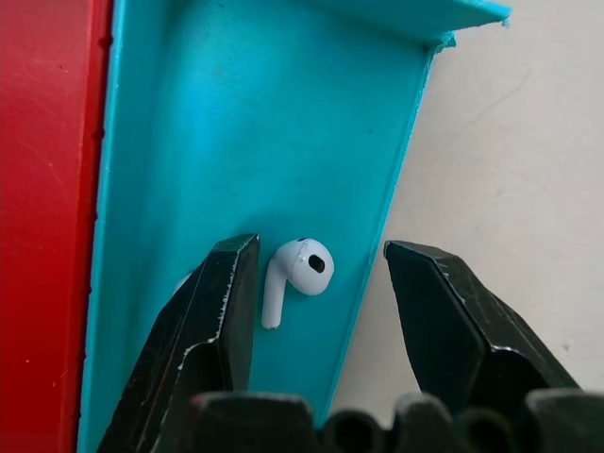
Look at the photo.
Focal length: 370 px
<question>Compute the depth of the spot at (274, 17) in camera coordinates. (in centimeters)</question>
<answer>about 9.0 cm</answer>
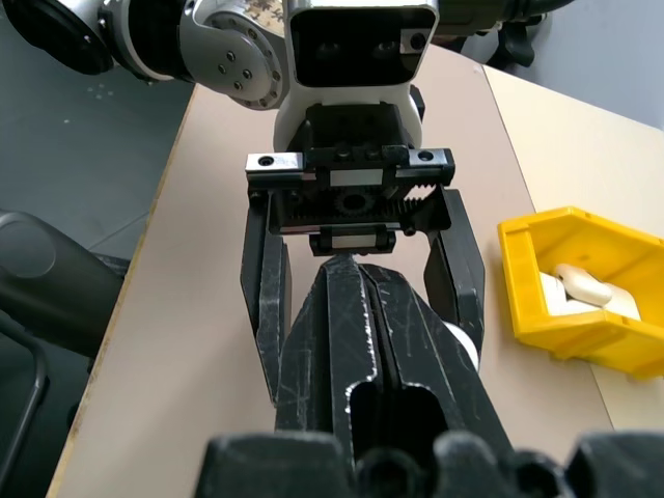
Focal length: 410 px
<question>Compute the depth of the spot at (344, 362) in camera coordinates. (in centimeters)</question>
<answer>about 6.1 cm</answer>
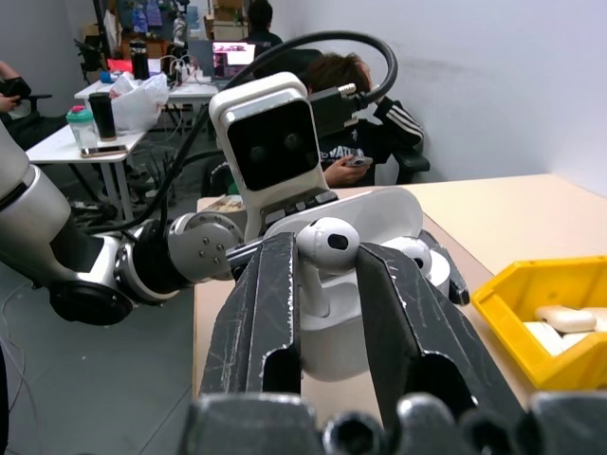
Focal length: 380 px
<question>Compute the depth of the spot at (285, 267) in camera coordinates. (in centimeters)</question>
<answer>about 7.6 cm</answer>
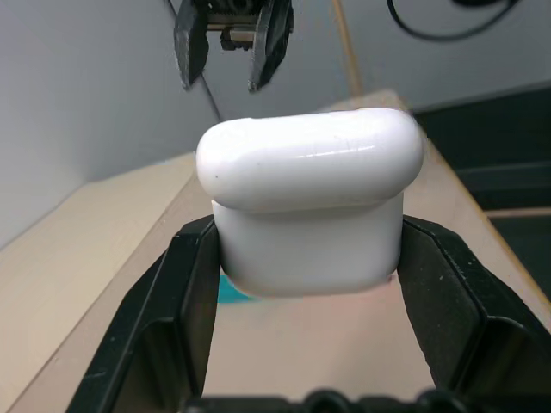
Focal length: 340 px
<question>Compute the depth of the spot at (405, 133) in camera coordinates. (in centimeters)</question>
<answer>about 7.2 cm</answer>
